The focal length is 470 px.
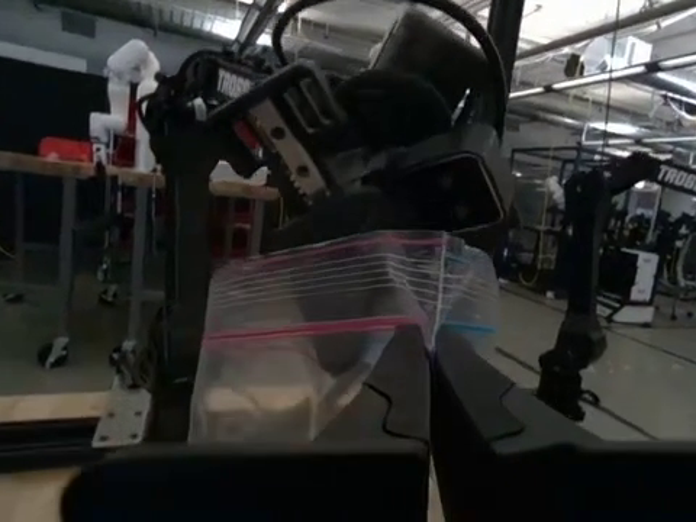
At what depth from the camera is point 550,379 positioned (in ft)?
2.538

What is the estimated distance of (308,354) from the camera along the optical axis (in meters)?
0.129

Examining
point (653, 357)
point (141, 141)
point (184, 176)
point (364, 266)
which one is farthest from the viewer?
point (653, 357)

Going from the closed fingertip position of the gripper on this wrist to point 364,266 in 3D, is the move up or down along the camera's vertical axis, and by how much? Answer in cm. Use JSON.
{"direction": "up", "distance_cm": 1.9}

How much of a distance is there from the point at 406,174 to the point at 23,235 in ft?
12.202

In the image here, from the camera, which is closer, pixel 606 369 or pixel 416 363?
pixel 416 363

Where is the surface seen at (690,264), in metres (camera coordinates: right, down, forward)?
(3.776, 0.038, 4.843)

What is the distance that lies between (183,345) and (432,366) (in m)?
0.486

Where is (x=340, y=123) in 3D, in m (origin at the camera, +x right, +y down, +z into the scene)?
(-0.003, -0.062, 0.213)

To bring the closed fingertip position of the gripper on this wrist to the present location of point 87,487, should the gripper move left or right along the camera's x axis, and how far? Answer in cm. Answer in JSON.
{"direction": "left", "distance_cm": 3.9}

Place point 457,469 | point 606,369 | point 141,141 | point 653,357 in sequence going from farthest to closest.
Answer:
point 653,357 → point 606,369 → point 141,141 → point 457,469

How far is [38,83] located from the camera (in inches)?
149.64

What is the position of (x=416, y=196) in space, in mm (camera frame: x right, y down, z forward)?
(36, -33, 241)

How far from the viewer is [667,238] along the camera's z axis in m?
4.778

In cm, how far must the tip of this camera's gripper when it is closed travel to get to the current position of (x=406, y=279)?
1.8

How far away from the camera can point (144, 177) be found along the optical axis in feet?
8.266

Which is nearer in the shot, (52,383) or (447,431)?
(447,431)

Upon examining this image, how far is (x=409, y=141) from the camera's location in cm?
26.2

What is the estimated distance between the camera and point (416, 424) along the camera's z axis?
0.063m

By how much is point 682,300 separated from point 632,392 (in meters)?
2.611

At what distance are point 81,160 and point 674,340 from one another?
17.027 ft

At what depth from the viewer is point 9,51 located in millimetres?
3938

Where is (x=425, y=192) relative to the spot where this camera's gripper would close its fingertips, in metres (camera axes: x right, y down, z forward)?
(0.021, -0.055, 0.130)

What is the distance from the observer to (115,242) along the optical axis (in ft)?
11.021

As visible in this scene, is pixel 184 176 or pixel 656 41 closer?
pixel 184 176

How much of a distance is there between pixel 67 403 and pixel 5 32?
4.926 m

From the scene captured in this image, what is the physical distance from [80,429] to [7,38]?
4.990 meters
